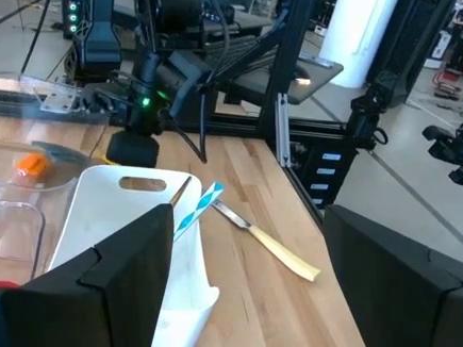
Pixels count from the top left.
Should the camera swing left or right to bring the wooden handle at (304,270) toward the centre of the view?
Right.
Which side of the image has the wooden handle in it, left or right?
Right.
